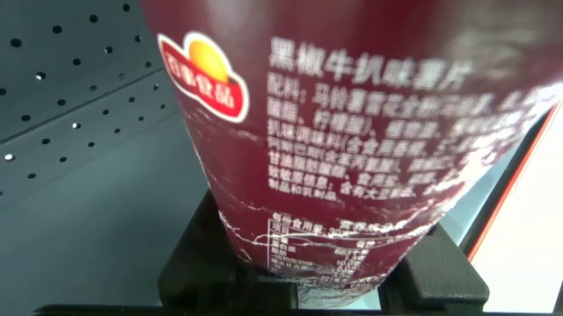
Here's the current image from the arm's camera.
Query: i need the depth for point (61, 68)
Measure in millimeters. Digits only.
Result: 201
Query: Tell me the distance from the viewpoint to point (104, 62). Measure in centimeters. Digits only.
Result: 21.9
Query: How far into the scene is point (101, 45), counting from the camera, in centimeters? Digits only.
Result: 21.1
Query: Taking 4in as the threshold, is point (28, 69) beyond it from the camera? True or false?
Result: true
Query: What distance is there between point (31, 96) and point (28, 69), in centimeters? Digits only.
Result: 2.0
